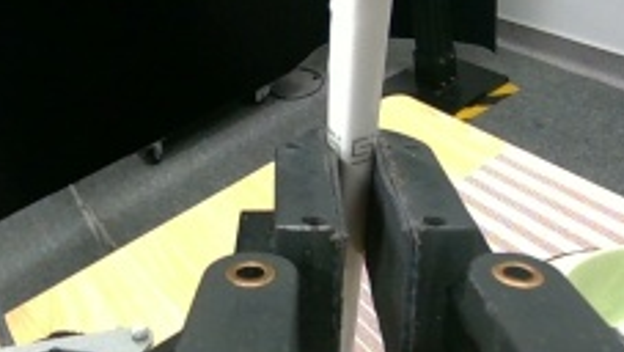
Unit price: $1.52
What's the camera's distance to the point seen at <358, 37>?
Relative to the camera, the point seen at <358, 37> sits at a depth of 87 mm.
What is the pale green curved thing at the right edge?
It looks like part of a green plate or bowl.
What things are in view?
Gripper jaws, a white rod, a table, a striped cloth, part of a green dish, and a black stand.
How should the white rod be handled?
Keep a firm but gentle grip on it and move it slowly so it doesn't slip or knock into anything.
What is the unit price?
$1.52
